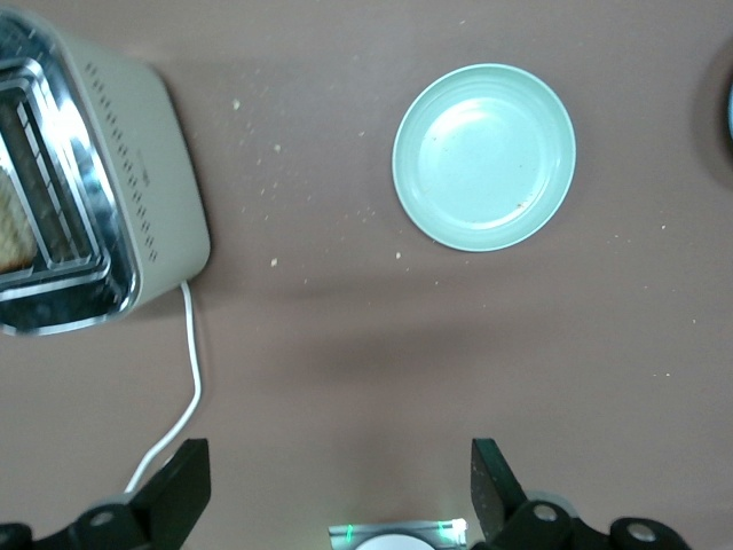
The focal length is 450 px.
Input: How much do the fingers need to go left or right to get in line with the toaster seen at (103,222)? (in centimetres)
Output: Left by 20.5 centimetres
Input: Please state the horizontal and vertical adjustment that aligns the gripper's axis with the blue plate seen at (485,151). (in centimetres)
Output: Right by 13.8 centimetres and up by 17.6 centimetres
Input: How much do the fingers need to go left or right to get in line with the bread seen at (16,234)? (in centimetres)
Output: Left by 28.1 centimetres
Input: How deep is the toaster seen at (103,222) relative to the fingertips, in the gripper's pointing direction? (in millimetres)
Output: 199 millimetres
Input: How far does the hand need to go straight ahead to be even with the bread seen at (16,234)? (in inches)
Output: 8.1 inches
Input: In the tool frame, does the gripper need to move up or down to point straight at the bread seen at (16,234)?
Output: Up
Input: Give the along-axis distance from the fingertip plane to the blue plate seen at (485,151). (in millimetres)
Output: 349 millimetres
